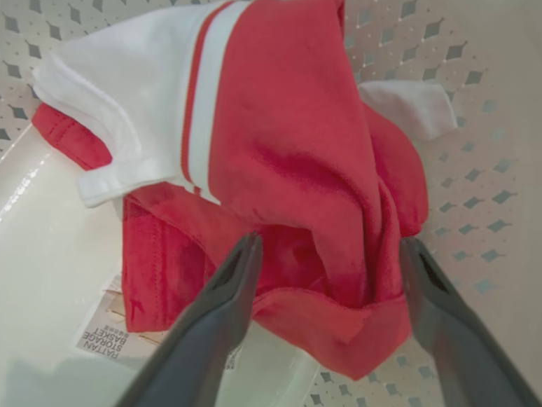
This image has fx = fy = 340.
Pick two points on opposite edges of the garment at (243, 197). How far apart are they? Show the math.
True span ≈ 14.8 cm
Opposite edges: (123, 253), (397, 127)
Span in pixels = √((397 - 123)² + (253 - 127)²) = 302 px
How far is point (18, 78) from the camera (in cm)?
14.2
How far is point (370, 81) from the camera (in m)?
0.17
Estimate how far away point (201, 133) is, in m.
0.12
